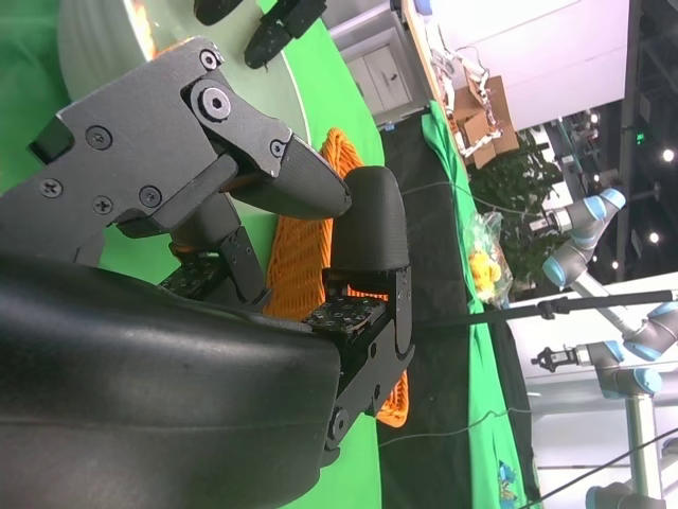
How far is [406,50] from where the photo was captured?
208.2cm

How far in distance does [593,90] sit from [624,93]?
0.216 metres

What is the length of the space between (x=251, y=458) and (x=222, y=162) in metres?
0.066

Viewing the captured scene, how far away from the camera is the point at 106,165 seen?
0.078m

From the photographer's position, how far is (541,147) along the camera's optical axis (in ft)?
14.367

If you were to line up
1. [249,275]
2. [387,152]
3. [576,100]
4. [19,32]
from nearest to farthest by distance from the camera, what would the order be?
[249,275]
[19,32]
[387,152]
[576,100]

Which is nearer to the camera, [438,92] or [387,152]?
[387,152]

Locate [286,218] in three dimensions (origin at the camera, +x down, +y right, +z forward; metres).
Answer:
(-0.036, -0.060, 0.435)

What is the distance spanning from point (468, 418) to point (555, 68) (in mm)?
2310

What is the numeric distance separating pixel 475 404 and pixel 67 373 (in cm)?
88.2

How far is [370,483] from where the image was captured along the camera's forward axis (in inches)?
19.13

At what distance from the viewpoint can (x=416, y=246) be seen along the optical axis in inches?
42.85

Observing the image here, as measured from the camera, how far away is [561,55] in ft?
7.564

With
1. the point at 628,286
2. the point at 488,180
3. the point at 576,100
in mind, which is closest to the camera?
the point at 628,286

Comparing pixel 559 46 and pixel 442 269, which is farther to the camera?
pixel 559 46

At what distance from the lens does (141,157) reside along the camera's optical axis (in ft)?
0.272

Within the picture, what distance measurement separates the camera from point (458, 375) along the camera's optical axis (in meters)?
0.867

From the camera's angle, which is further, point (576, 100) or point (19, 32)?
point (576, 100)

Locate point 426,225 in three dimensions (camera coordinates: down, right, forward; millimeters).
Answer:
(-76, 223, 1111)

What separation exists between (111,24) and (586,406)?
173.5 cm

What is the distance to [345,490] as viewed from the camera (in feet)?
1.420

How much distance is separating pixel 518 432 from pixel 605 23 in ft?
7.397

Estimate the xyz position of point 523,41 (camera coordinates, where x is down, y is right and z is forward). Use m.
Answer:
(-1.168, 0.994, 2.249)
